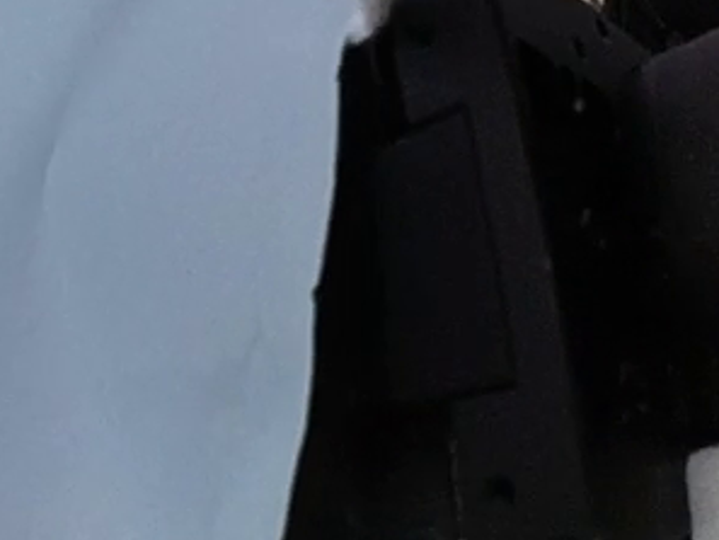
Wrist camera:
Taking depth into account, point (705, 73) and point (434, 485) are 0.055 metres apart.
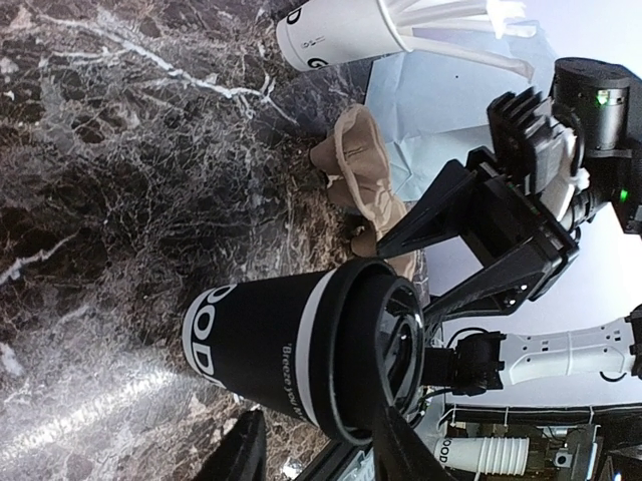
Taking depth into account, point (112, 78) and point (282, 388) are 0.183 metres apart.
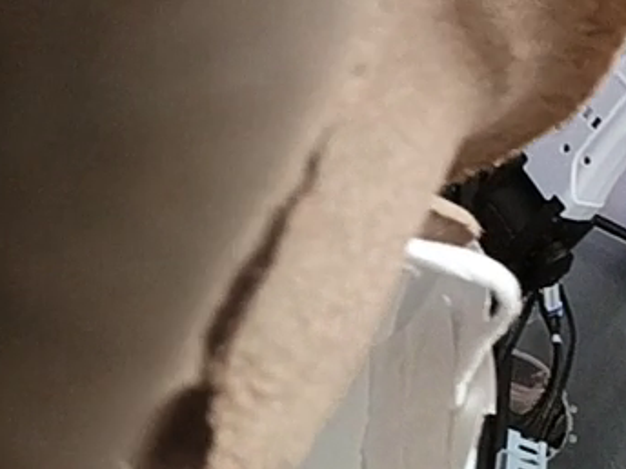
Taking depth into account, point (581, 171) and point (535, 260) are 0.076 metres apart.
